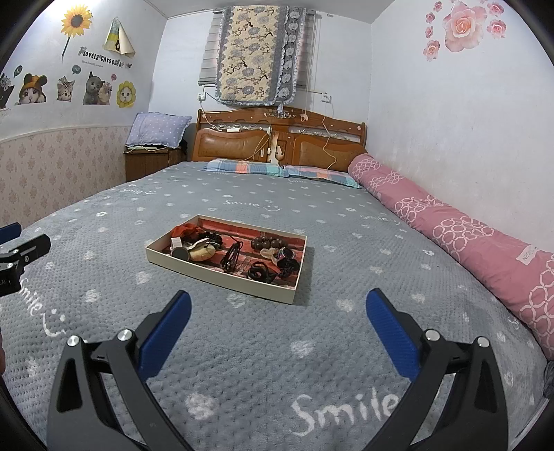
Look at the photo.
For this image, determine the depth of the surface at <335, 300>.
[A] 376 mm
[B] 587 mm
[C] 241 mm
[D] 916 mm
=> [A] 376 mm
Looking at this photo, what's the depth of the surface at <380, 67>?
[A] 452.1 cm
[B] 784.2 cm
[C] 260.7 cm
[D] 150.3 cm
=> [D] 150.3 cm
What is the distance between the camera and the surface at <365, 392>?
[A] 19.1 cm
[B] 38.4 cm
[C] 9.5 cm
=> [A] 19.1 cm
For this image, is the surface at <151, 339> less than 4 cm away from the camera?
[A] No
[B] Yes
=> [A] No
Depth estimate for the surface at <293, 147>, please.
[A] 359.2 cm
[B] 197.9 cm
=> [B] 197.9 cm
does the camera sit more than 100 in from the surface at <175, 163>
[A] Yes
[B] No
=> [B] No
